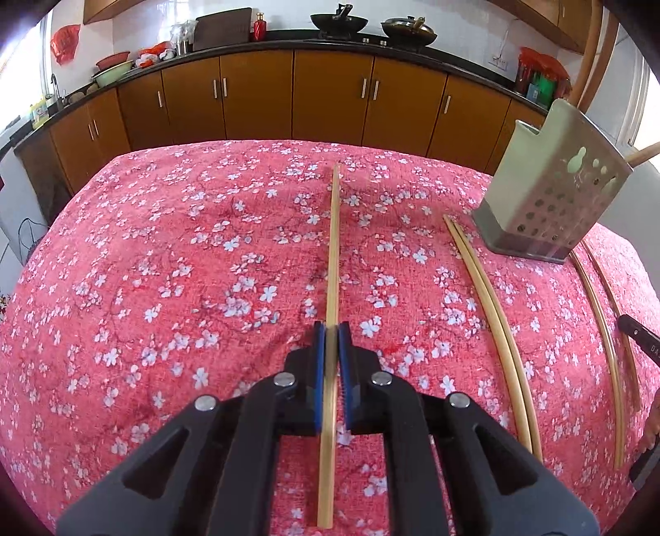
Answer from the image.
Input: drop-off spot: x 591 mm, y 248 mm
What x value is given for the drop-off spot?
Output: The x value for the drop-off spot is 591 mm.
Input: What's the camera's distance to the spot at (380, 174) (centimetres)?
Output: about 23.4 centimeters
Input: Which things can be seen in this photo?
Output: There are wooden chopsticks, a pale green perforated holder, a black gripper, a floral tablecloth, pans and brown cabinets.
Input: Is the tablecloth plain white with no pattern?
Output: No, it is pinkish red with a pattern of small white flowers.
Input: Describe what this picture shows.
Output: A black gripper holds a wooden chopstick over a table with a red floral cloth, with more chopsticks and a pale green holder on the right and a kitchen counter behind.
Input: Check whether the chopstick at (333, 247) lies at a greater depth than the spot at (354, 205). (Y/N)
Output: N
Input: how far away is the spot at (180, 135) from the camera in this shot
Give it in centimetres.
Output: about 117.5 centimeters
